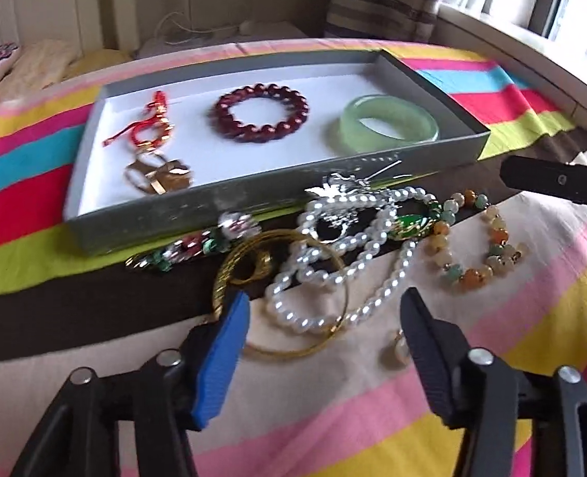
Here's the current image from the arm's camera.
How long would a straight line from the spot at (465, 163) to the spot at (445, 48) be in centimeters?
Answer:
Roughly 36.0 cm.
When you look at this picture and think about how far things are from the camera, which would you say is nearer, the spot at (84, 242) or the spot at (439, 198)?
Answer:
The spot at (84, 242).
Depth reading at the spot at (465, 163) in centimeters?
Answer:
Roughly 21.8 cm.
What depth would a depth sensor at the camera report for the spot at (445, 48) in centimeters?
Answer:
Roughly 43.0 cm.
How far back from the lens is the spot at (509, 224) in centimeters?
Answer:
Roughly 18.4 cm.
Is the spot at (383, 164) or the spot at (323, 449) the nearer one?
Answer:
The spot at (323, 449).
